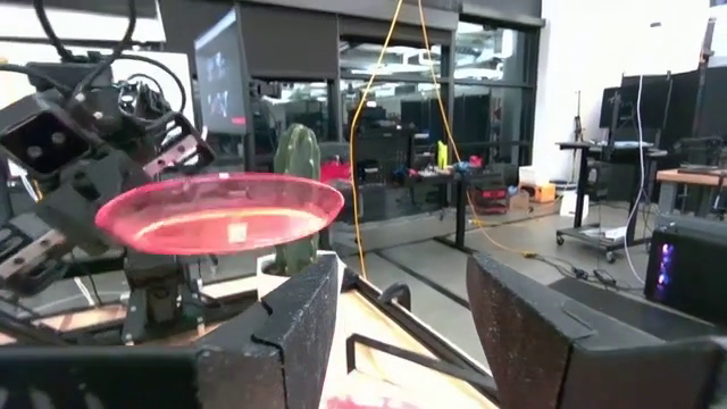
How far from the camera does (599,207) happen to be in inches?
181.40

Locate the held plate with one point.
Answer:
(222, 210)

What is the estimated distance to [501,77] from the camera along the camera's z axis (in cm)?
541.6

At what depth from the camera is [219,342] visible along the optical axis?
0.058 m

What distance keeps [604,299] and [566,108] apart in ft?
11.751

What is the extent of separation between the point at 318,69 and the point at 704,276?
3487 millimetres

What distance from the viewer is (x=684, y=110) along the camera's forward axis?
11.178 ft

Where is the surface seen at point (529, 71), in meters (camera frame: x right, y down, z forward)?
(2.388, -2.027, 5.562)

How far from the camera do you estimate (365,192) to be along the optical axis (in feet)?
9.077

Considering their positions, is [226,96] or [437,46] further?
[437,46]

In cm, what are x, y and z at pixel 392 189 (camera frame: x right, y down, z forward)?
(15.4, -11.9, 277.3)

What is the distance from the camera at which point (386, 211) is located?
4.883 metres

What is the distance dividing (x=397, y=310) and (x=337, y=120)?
322.7 centimetres

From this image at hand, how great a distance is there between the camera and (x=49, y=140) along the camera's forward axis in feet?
0.924

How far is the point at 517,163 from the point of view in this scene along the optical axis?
5.758 m

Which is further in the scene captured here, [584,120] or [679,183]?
[584,120]

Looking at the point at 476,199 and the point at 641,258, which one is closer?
the point at 641,258

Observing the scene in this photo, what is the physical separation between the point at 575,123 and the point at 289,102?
405.8 centimetres
